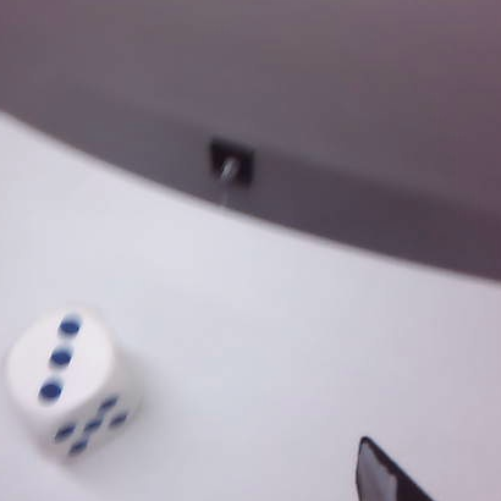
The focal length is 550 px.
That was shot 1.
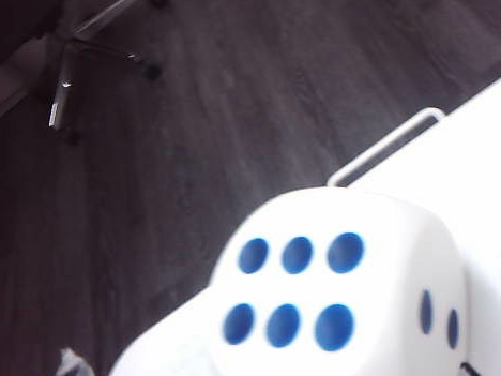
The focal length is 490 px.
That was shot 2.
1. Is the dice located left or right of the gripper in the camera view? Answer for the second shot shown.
Right.
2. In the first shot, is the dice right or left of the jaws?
Left.
